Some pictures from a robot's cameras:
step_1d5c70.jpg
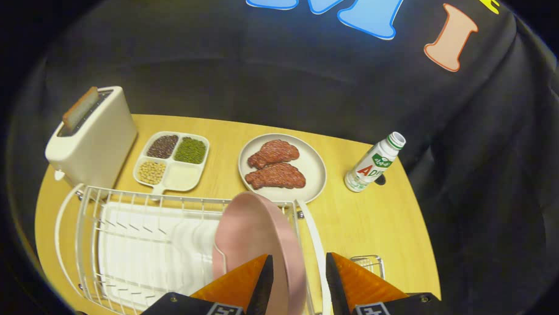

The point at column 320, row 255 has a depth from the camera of 0.217 metres.
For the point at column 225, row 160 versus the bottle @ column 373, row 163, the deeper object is the point at column 225, row 160.
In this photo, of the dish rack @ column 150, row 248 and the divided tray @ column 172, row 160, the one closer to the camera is the dish rack.
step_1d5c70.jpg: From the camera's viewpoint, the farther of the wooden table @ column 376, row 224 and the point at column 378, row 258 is the wooden table @ column 376, row 224.
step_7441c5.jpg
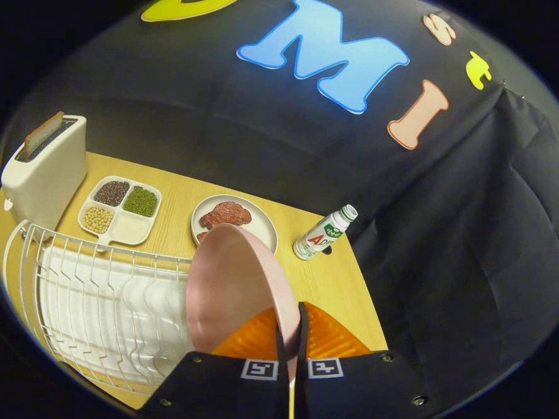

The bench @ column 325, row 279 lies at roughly 0.506 metres from the camera.
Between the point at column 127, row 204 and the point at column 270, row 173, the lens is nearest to the point at column 127, row 204.
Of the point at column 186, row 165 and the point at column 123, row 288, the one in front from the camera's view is the point at column 123, row 288.
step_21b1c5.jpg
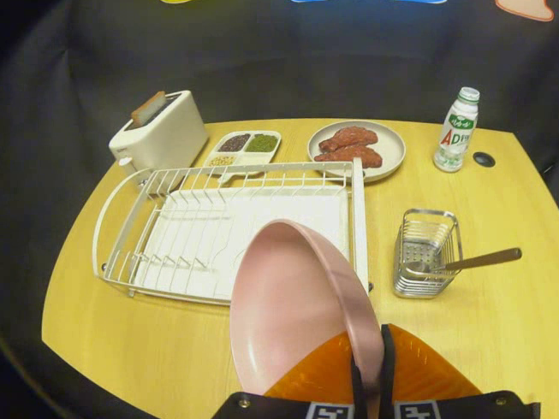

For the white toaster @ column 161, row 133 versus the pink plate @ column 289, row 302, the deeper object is the white toaster.
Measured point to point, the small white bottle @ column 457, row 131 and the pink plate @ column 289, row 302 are 0.428 metres apart.
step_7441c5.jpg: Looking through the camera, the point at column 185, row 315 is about 0.258 metres away.
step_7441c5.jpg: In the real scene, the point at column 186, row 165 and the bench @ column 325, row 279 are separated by 0.510 metres, point to point.
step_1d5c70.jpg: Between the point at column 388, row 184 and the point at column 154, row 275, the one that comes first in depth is the point at column 154, row 275.
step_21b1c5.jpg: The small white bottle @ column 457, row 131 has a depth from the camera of 0.401 metres.
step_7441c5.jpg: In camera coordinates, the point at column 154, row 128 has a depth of 0.406 metres.
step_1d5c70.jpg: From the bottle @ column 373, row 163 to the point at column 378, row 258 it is 0.224 metres.
